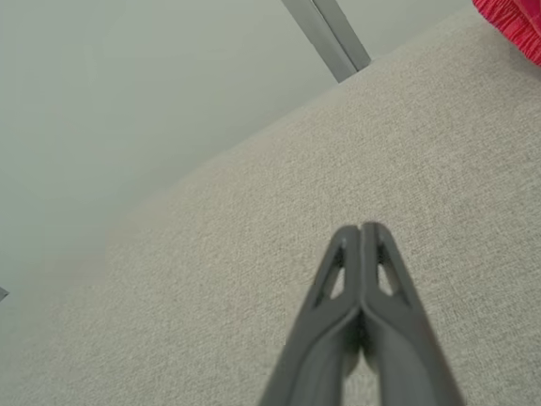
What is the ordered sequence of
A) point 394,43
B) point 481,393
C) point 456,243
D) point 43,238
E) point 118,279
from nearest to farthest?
point 481,393 < point 456,243 < point 118,279 < point 394,43 < point 43,238

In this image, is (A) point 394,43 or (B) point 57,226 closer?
(A) point 394,43

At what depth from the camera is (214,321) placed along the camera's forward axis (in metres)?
0.30

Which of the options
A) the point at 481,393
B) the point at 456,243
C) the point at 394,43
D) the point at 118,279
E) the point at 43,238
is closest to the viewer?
the point at 481,393

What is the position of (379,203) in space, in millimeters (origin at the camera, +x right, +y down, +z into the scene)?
(66, 0, 272)

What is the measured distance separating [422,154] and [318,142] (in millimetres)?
115

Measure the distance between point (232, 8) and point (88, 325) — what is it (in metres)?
0.51

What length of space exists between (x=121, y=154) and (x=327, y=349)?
88.8 cm

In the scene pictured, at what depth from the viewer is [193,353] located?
0.30 m

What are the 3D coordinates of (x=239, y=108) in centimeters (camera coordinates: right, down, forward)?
(-5.0, -16.4, 82.2)

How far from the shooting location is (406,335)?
2.76 inches

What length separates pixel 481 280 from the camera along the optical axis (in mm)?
197

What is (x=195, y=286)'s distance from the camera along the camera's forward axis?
1.130 ft

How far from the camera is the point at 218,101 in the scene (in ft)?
2.68

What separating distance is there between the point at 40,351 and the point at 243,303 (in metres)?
0.25

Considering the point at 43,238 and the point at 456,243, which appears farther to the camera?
the point at 43,238

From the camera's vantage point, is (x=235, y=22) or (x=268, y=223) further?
(x=235, y=22)

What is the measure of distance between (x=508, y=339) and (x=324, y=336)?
0.14 metres

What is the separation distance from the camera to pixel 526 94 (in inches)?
10.00

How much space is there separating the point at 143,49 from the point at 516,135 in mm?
668

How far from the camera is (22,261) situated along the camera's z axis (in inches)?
43.83

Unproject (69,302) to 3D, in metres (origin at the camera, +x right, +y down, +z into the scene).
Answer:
(-0.191, 0.096, 0.483)

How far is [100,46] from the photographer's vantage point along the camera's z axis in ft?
2.56
